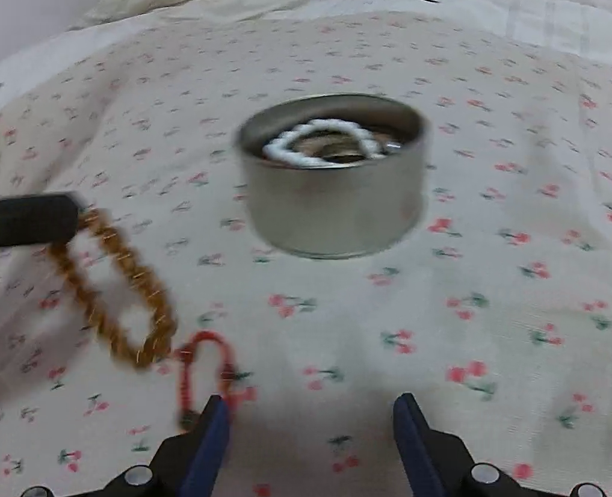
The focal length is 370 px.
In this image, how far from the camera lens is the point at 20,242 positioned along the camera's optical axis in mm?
107

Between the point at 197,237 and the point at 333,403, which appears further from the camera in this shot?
the point at 197,237

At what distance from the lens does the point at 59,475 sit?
11.4 cm

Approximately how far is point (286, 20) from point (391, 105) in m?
0.448

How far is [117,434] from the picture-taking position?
0.133 metres

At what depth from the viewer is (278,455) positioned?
119mm

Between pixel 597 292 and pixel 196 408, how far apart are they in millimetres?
174

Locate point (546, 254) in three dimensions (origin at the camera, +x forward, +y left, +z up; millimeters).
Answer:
(142, -108, 2)

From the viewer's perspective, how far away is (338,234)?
0.168m

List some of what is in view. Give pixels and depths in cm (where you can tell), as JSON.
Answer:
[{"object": "bed", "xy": [580, 283], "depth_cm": 12.3}, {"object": "amber beads", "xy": [111, 295], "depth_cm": 19.7}, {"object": "white bracelet", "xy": [319, 148]}, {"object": "red cord", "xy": [205, 373]}]

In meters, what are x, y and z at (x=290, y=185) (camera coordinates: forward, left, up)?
(0.155, 0.006, 0.027)

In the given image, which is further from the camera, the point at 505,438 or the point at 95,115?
the point at 95,115

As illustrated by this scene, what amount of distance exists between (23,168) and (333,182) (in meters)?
0.345

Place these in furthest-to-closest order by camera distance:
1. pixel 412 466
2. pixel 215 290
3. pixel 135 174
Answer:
pixel 135 174 → pixel 215 290 → pixel 412 466

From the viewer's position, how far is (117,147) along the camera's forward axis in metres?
0.320

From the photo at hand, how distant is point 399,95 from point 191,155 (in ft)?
0.575

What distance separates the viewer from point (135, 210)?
0.246 metres

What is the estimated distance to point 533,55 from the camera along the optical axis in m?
0.305
